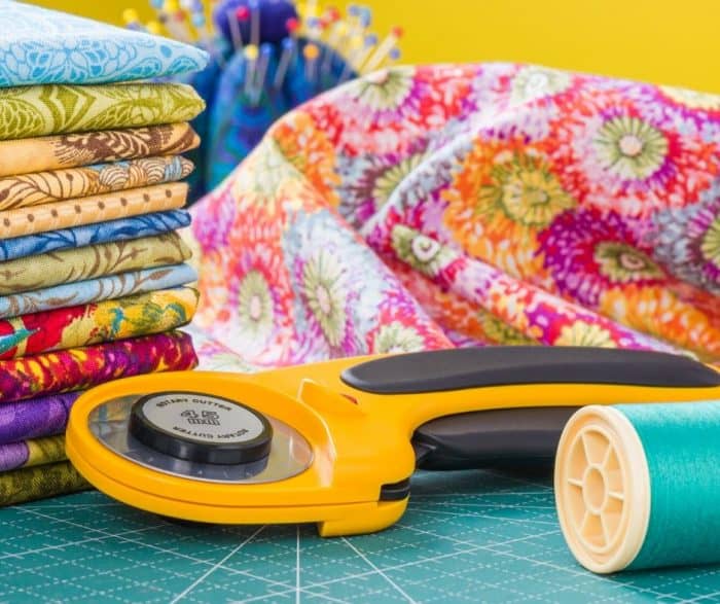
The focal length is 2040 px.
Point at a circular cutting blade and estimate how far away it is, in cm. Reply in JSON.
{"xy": [159, 461], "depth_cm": 39.6}
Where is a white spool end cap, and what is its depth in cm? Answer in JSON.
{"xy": [602, 488], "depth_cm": 38.7}
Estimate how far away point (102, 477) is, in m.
0.393
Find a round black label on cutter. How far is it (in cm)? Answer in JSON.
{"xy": [201, 428], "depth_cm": 40.3}
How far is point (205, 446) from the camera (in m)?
0.397
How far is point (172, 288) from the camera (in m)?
0.463
